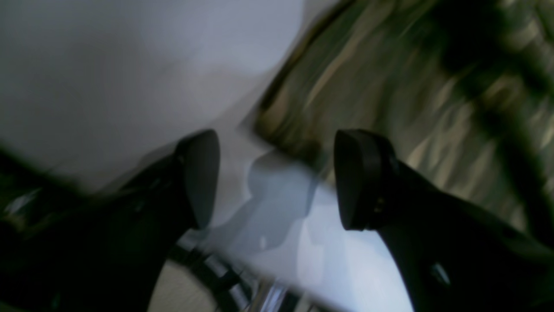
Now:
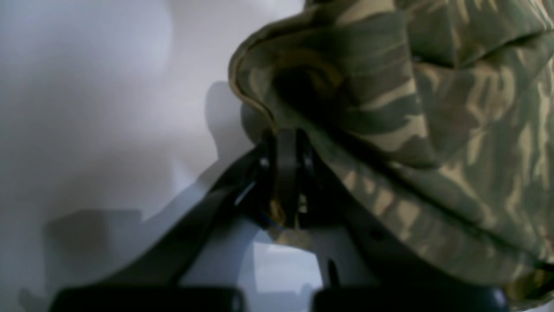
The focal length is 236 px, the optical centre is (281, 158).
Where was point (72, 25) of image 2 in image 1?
out of view
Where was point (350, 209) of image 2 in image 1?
on the gripper
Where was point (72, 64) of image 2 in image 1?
out of view
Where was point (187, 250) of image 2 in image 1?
on the gripper
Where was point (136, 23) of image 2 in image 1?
out of view
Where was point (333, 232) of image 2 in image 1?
on the gripper
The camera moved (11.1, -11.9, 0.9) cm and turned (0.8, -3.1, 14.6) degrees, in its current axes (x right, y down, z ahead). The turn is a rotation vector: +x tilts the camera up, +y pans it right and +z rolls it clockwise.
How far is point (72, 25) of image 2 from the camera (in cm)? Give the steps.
In image 1: out of view, so can't triangulate
Depth by eye ≈ 13.4 cm
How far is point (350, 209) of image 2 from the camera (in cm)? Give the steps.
In image 1: it moves with the camera, so can't triangulate
Depth by eye ≈ 7.0 cm
